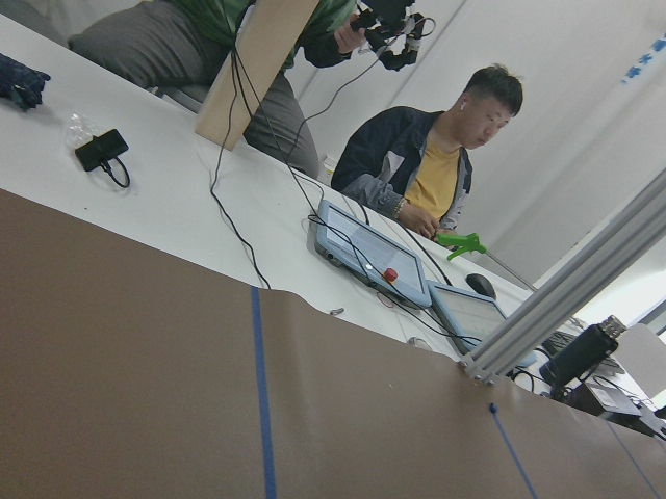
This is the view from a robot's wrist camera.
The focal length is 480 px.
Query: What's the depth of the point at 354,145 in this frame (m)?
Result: 1.700 m.
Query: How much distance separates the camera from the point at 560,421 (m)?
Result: 0.842 m.
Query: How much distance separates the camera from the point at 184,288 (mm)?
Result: 525 mm.
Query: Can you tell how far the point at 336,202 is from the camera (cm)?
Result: 128.6 cm.
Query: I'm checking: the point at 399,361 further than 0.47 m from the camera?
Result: Yes.
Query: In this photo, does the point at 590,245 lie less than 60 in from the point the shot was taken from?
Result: Yes.
